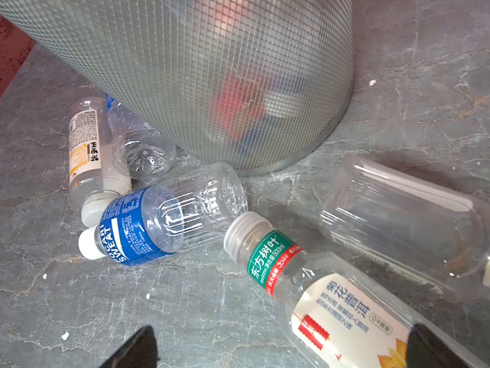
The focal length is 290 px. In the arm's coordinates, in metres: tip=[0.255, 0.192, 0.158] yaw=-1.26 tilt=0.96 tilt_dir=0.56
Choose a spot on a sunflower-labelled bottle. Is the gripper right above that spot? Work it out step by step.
Sunflower-labelled bottle: at (351, 330)
Spot straight below the gripper: (323, 336)
Gap right in the picture ≈ 0.017 m
Gap up in the picture ≈ 0.003 m
Picture right, in the arm's axes = (cos(yaw), sin(yaw)) = (cos(-1.26), sin(-1.26)) = (0.306, -0.952)
Picture up, in the arm's axes = (-sin(yaw), cos(yaw)) = (0.952, 0.306)
Move = gap right × picture right + gap up × picture up = 0.017 × (0.306, -0.952) + 0.003 × (0.952, 0.306) = (0.008, -0.015) m
New position = tip + move = (0.255, 0.192) + (0.008, -0.015) = (0.263, 0.177) m
Length of the move = √(0.008² + (-0.015)²) = 0.017 m
Lined up (within 0.02 m)? 0.017 < 0.02, so yes
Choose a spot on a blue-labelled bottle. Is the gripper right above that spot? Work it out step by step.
Blue-labelled bottle: at (140, 228)
Spot straight below the gripper: (323, 336)
Gap right in the picture ≈ -0.148 m
Gap up in the picture ≈ 0.076 m
Picture right, in the arm's axes = (cos(yaw), sin(yaw)) = (cos(-1.26), sin(-1.26)) = (0.306, -0.952)
Picture up, in the arm's axes = (-sin(yaw), cos(yaw)) = (0.952, 0.306)
Move = gap right × picture right + gap up × picture up = -0.148 × (0.306, -0.952) + 0.076 × (0.952, 0.306) = (0.027, 0.164) m
New position = tip + move = (0.255, 0.192) + (0.027, 0.164) = (0.282, 0.356) m
Length of the move = √(0.027² + 0.164²) = 0.166 m
Lined up (within 0.02 m)? 0.166 ≥ 0.02, so no
